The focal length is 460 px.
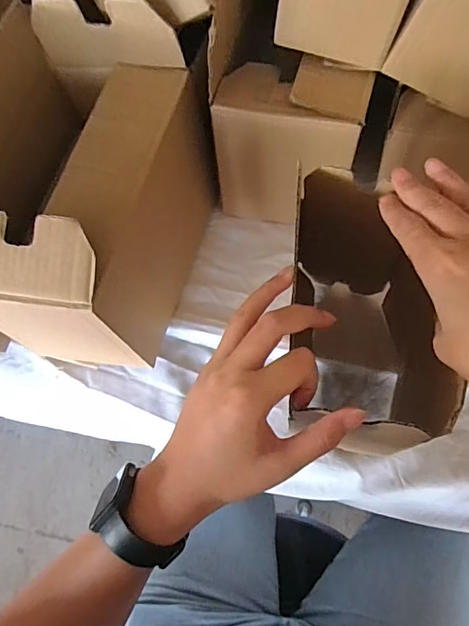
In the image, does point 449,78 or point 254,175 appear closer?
point 449,78

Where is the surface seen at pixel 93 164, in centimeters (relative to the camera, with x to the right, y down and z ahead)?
(-11.4, -12.0, 39.0)

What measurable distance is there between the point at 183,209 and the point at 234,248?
0.287 feet

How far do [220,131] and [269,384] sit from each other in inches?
10.84

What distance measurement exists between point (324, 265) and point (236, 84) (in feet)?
0.65

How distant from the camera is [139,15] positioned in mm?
376

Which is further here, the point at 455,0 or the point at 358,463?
the point at 358,463

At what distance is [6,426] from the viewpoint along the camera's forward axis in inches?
42.94

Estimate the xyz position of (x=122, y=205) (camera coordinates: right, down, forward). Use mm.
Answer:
(-85, -81, 366)

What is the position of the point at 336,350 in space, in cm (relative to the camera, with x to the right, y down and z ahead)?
(11.0, 4.1, 49.4)

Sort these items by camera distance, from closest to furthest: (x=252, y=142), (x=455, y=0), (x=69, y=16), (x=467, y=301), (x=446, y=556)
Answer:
(x=467, y=301), (x=455, y=0), (x=69, y=16), (x=252, y=142), (x=446, y=556)

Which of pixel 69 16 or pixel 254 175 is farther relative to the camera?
pixel 254 175

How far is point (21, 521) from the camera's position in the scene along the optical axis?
1.05 metres

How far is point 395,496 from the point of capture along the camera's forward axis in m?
0.45

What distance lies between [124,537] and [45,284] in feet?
0.62

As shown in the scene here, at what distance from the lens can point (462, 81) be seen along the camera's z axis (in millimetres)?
391

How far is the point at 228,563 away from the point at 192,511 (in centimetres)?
28.0

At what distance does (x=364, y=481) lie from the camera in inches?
17.58

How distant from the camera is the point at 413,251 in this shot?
26.9cm

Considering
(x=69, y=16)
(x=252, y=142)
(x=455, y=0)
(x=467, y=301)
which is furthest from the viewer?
(x=252, y=142)

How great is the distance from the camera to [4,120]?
15.60 inches

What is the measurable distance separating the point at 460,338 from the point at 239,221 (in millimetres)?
364

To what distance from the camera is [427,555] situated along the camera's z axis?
0.49 meters
